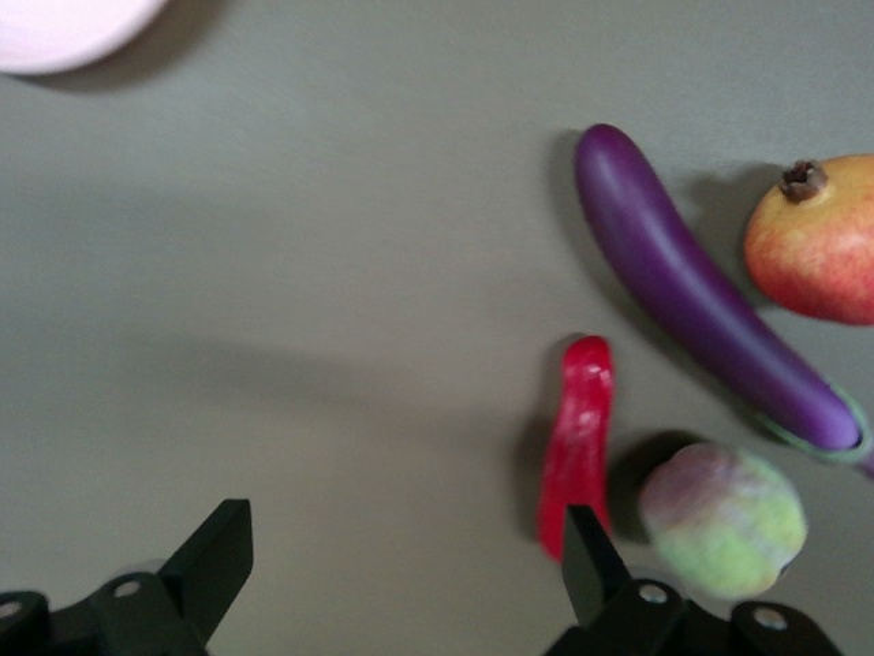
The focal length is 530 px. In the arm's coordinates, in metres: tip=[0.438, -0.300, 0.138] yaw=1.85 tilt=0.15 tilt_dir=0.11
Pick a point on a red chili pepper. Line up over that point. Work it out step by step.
Red chili pepper: at (575, 470)
Where the gripper would land: (429, 381)
Offset right in the image ≈ 0.079 m
Offset up in the image ≈ -0.043 m
Image right, in the arm's axes = (cos(yaw), sin(yaw)) = (cos(1.85), sin(1.85)) = (-0.276, 0.961)
Image up, in the arm's axes = (-sin(yaw), cos(yaw)) = (-0.961, -0.276)
Move = offset right × image right + offset up × image up = 0.079 × (-0.276, 0.961) + (-0.043) × (-0.961, -0.276) = (0.020, 0.088) m
New position = tip + move = (0.438, -0.300) + (0.020, 0.088) = (0.458, -0.212) m
Distance to move = √(0.020² + 0.088²) = 0.090 m
Lined up before the move (within 0.02 m)? 0.090 ≥ 0.02, so no
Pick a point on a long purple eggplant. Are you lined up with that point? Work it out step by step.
Long purple eggplant: at (647, 245)
Where the gripper would land: (429, 381)
Offset right in the image ≈ 0.108 m
Offset up in the image ≈ 0.079 m
Image right, in the arm's axes = (cos(yaw), sin(yaw)) = (cos(1.85), sin(1.85)) = (-0.276, 0.961)
Image up, in the arm's axes = (-sin(yaw), cos(yaw)) = (-0.961, -0.276)
Move = offset right × image right + offset up × image up = 0.108 × (-0.276, 0.961) + 0.079 × (-0.961, -0.276) = (-0.106, 0.082) m
New position = tip + move = (0.438, -0.300) + (-0.106, 0.082) = (0.332, -0.218) m
Distance to move = √((-0.106)² + 0.082²) = 0.134 m
Lined up (within 0.02 m)? 0.134 ≥ 0.02, so no
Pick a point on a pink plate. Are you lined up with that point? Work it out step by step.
Pink plate: at (47, 34)
Where the gripper would land: (429, 381)
Offset right in the image ≈ -0.177 m
Offset up in the image ≈ 0.184 m
Image right, in the arm's axes = (cos(yaw), sin(yaw)) = (cos(1.85), sin(1.85)) = (-0.276, 0.961)
Image up, in the arm's axes = (-sin(yaw), cos(yaw)) = (-0.961, -0.276)
Move = offset right × image right + offset up × image up = -0.177 × (-0.276, 0.961) + 0.184 × (-0.961, -0.276) = (-0.128, -0.221) m
New position = tip + move = (0.438, -0.300) + (-0.128, -0.221) = (0.310, -0.521) m
Distance to move = √((-0.128)² + (-0.221)²) = 0.255 m
Lined up (within 0.02 m)? 0.255 ≥ 0.02, so no
